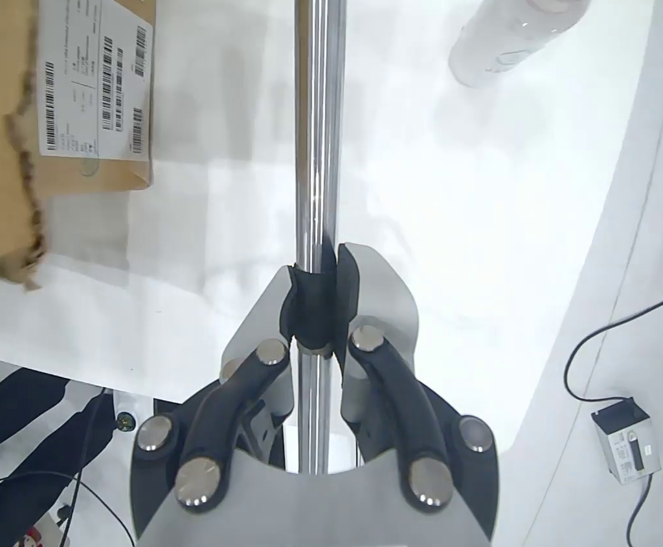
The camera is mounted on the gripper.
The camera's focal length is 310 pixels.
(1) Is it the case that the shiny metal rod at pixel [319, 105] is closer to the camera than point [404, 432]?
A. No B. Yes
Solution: A
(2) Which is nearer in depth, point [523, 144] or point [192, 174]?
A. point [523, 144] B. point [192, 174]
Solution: A
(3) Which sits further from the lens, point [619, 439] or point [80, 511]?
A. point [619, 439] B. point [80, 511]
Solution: B
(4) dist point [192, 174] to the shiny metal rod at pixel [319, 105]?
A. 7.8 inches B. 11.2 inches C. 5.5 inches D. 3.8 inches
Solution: A
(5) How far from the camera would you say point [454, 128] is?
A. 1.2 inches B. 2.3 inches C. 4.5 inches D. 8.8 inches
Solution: D
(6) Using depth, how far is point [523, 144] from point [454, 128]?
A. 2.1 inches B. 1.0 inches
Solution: A
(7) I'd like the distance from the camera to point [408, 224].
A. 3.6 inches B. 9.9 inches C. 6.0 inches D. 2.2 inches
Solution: B
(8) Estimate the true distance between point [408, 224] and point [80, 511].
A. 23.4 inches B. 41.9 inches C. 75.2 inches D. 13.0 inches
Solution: C
